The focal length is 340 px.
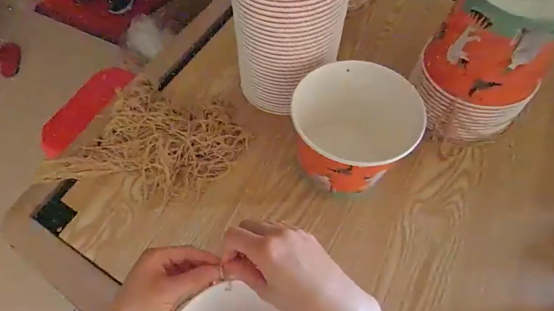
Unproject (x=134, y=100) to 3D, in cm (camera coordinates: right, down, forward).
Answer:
(-24.1, -9.3, 55.7)

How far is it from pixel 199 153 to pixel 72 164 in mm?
205

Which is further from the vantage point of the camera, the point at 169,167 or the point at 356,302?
the point at 169,167

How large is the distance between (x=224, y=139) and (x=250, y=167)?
61mm

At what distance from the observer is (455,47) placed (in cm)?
47.8

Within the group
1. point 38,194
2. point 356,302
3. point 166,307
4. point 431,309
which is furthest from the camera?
point 38,194

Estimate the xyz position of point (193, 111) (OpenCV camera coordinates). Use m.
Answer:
(-0.142, -0.074, 0.562)

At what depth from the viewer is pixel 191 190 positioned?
513 millimetres

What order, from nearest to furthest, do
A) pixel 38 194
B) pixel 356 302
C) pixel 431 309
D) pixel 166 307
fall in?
pixel 356 302
pixel 166 307
pixel 431 309
pixel 38 194

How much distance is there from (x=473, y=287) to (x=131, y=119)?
537 millimetres

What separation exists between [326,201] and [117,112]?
364 mm

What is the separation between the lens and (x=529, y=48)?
435 millimetres

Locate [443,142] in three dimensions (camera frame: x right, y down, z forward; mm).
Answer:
(252, -20, 553)

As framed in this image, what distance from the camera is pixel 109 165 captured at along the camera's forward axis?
521 millimetres

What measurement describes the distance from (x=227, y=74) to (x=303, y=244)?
0.429 metres

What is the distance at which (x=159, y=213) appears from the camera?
493mm

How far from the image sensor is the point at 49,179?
1.663 ft

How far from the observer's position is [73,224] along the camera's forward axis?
0.488 meters

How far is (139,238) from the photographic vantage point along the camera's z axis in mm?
479

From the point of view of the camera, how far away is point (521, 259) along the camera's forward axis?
46.9 cm

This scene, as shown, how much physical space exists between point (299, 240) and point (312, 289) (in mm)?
42

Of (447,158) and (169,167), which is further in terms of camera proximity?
(447,158)

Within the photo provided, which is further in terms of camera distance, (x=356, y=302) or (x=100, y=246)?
(x=100, y=246)
